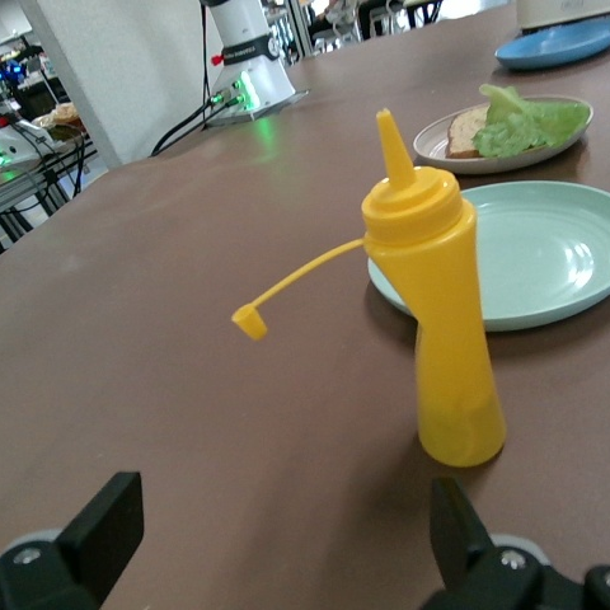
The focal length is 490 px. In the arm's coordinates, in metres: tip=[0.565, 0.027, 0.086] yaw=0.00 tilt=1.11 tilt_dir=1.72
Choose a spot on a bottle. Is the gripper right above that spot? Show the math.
Bottle: at (417, 216)
Spot straight below the gripper: (357, 604)
Gap right in the picture: about 0.063 m
Gap up in the picture: about 0.059 m
Picture right, in the arm's axes = (cos(yaw), sin(yaw)) = (cos(0.00), sin(0.00)) = (1.000, 0.000)
Picture up, in the arm's axes = (-sin(yaw), cos(yaw)) = (0.000, 1.000)
Move = gap right * picture right + gap up * picture up = 0.063 * (1.000, 0.000) + 0.059 * (0.000, 1.000) = (0.063, 0.059) m
New position = tip + move = (0.565, 0.027) + (0.063, 0.059) = (0.628, 0.086) m
Length of the move = sqrt(0.063^2 + 0.059^2) = 0.086 m
Lined up (within 0.02 m)? 0.086 >= 0.02, so no
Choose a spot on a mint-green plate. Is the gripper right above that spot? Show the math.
Mint-green plate: at (562, 244)
Spot straight below the gripper: (357, 604)
Gap right in the picture: about 0.179 m
Gap up in the picture: about 0.233 m
Picture right, in the arm's axes = (cos(yaw), sin(yaw)) = (cos(0.00), sin(0.00)) = (1.000, 0.000)
Picture up, in the arm's axes = (-sin(yaw), cos(yaw)) = (0.000, 1.000)
Move = gap right * picture right + gap up * picture up = 0.179 * (1.000, 0.000) + 0.233 * (0.000, 1.000) = (0.179, 0.233) m
New position = tip + move = (0.565, 0.027) + (0.179, 0.233) = (0.744, 0.260) m
Length of the move = sqrt(0.179^2 + 0.233^2) = 0.294 m
Lined up (within 0.02 m)? 0.294 >= 0.02, so no
